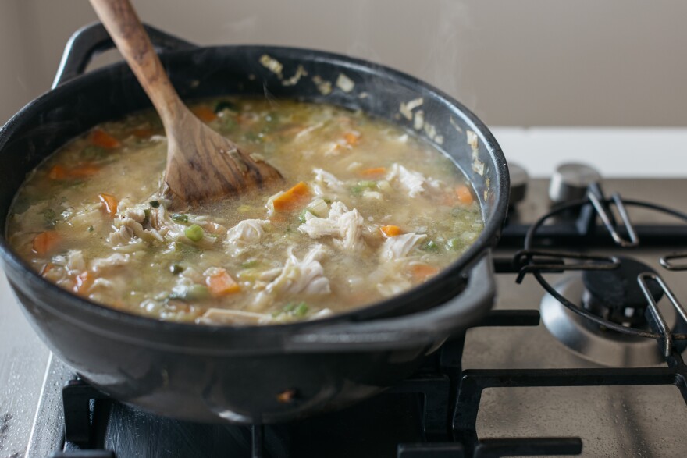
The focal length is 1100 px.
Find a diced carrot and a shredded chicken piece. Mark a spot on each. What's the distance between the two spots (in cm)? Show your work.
Diced carrot: pixel (72, 172), depth ≈ 69.3 cm
Shredded chicken piece: pixel (297, 278), depth ≈ 59.0 cm
Difference in the image plane ≈ 15.8 cm
Depth difference = 69.3 − 59.0 = 10.3 cm
Total distance = √(difference in the image plane² + depth difference²) = √(15.8² + 10.3²) = 18.9 cm
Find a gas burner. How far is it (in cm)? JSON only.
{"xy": [612, 308], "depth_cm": 68.3}
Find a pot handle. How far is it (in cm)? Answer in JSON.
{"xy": [407, 324], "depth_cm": 49.7}
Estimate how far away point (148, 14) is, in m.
0.863
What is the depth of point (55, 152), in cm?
70.2
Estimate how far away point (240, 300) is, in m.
0.589
